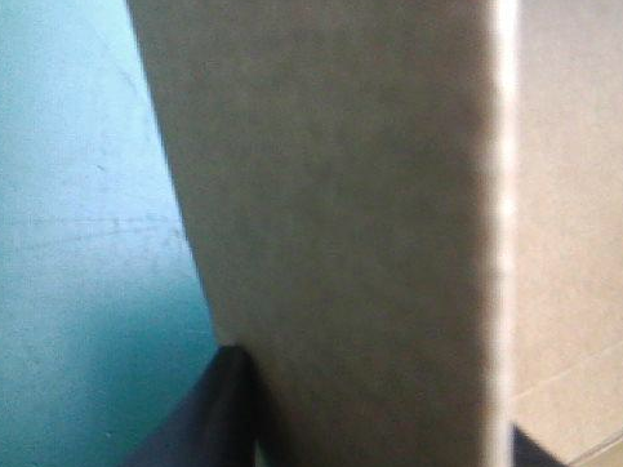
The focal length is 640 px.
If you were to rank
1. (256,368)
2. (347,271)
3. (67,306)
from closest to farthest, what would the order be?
1. (347,271)
2. (256,368)
3. (67,306)

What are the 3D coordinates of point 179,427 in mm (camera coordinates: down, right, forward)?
(26, -18, 88)

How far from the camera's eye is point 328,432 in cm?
8.9

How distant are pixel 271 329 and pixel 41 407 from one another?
20.9 centimetres

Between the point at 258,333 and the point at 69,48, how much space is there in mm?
259

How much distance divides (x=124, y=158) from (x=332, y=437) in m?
0.248

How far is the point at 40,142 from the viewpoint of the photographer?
0.297 m

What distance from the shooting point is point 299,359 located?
9.1cm

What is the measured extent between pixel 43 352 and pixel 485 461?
251mm

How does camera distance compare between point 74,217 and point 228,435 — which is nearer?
point 228,435

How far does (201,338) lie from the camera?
30.0cm

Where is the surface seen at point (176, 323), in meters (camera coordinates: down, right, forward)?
(0.041, -0.062, 0.298)

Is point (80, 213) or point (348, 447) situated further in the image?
point (80, 213)

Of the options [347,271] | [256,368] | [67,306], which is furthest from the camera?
[67,306]

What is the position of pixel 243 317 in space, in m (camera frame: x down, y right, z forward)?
(0.014, -0.012, 0.108)

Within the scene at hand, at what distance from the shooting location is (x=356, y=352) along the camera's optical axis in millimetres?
76

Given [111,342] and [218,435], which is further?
[111,342]

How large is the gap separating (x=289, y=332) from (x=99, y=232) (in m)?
0.225

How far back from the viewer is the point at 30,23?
0.310 m

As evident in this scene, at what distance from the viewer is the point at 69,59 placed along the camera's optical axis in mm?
312

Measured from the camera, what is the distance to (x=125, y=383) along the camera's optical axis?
11.15 inches

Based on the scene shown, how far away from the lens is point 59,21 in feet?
1.036

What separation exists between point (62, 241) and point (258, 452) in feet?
0.662
